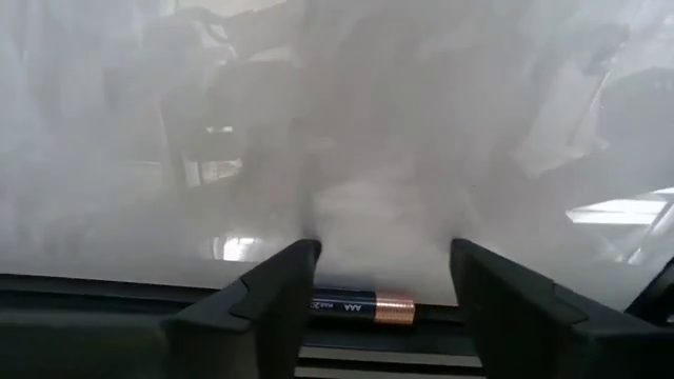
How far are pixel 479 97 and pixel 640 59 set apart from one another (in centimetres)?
4.0

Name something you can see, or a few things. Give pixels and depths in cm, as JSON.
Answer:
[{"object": "battery", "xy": [362, 306], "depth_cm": 11.5}]

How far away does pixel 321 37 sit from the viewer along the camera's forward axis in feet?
0.26

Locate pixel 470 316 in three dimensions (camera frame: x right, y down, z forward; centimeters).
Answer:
(3.3, 3.2, 8.7)

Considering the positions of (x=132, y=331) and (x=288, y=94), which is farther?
(x=288, y=94)

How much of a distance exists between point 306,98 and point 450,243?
0.06m

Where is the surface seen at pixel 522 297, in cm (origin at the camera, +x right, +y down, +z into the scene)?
(3.6, 2.1, 6.7)

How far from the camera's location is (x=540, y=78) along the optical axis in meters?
0.08

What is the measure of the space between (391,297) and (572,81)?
0.269 ft

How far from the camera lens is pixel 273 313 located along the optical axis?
0.224ft

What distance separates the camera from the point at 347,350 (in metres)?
0.11

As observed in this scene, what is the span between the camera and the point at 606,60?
0.08m

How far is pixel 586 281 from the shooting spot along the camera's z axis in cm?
11.7

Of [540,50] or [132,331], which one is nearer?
[132,331]

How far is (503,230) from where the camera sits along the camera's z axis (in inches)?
4.22

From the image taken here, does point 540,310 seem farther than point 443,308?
No

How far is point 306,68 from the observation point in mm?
84

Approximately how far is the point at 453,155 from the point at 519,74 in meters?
0.03
